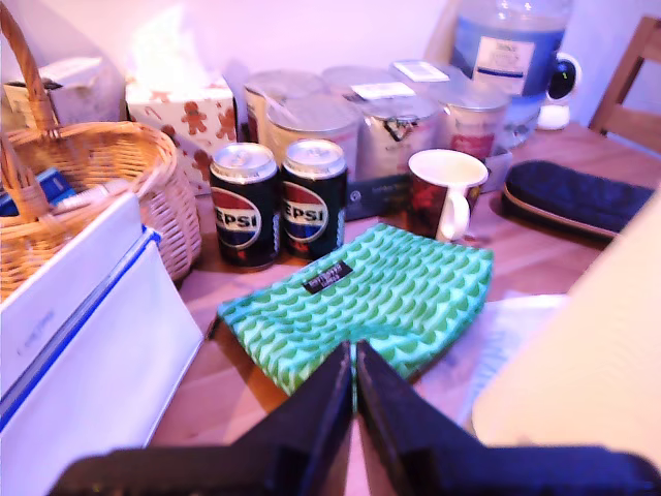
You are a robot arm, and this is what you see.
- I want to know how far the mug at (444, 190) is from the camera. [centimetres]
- 48 cm.
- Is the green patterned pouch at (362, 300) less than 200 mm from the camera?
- Nope.
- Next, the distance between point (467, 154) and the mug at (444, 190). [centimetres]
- 12 cm.
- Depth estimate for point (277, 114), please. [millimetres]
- 498 mm.
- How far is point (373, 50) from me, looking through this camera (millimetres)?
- 688 mm.
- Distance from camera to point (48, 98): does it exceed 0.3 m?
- Yep.
